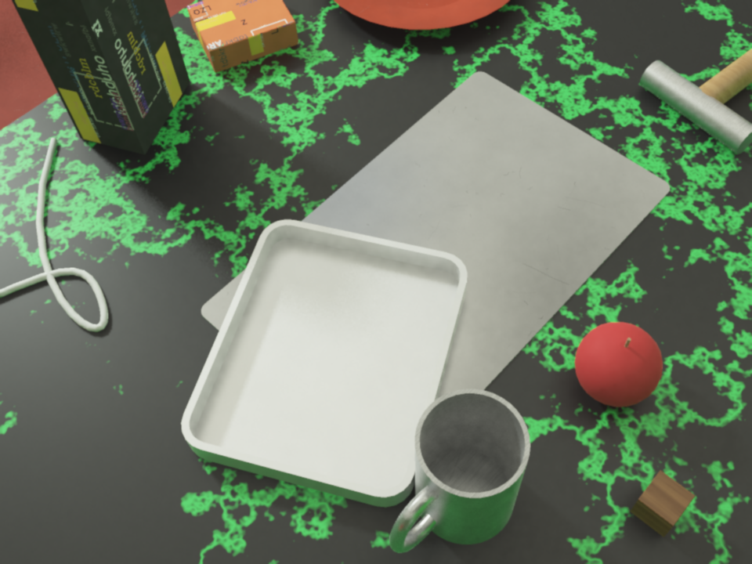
need distance the spot at pixel column 704, row 293 to the cube at column 662, row 504
a. 2.7 inches
b. 7.6 inches
c. 3.8 inches
d. 5.4 inches
b

Please report the distance between the lens and the cube at column 662, row 504.
a. 22.5 inches
b. 34.5 inches
a

What distance separates the mug at column 464, row 460 from the camera?
a. 48.2 inches
b. 24.3 inches
c. 34.2 inches
b

Given 20 inches, is the box at column 241, row 30 nearer the camera than that?
a. No
b. Yes
a

Which one's nearer, the spot at pixel column 125, row 140 or the spot at pixel column 153, row 524?
a. the spot at pixel column 125, row 140
b. the spot at pixel column 153, row 524
b

Tell me how far into the scene the spot at pixel column 302, row 100 sits, measured from the camera.
a. 69.3 inches
b. 32.0 inches
b

